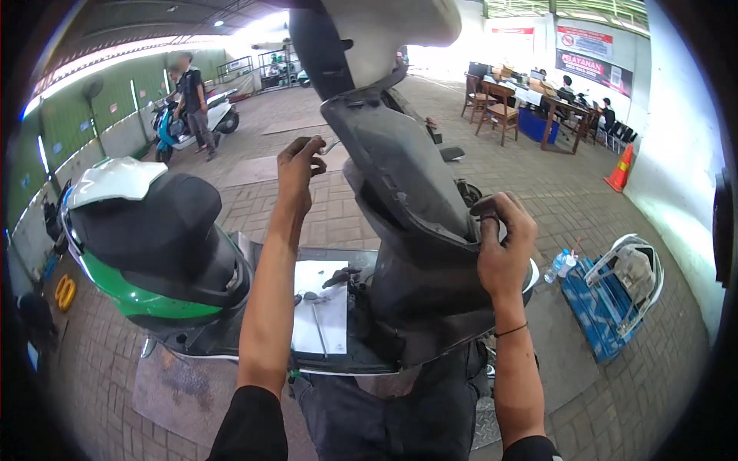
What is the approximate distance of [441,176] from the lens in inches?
10.04

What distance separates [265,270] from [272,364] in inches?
5.33

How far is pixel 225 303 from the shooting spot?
1.720ft

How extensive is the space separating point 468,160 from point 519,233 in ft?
7.151

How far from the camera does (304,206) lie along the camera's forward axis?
14.05 inches

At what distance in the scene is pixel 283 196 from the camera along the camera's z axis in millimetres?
331

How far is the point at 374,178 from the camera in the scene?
199 millimetres

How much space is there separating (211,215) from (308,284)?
1.067ft

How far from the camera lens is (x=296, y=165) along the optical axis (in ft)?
1.117

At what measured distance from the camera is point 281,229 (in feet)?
1.080

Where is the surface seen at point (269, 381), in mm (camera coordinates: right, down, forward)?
(-140, 213, 255)

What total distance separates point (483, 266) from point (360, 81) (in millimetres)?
255

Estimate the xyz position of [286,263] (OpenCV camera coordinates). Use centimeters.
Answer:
(-12.3, 5.1, 32.7)

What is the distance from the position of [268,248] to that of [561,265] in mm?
1364

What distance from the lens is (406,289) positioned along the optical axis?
1.484 feet

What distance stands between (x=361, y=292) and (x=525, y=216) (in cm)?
51.4

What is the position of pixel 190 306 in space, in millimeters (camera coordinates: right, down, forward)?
(-463, 201, 450)

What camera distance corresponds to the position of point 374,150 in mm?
209
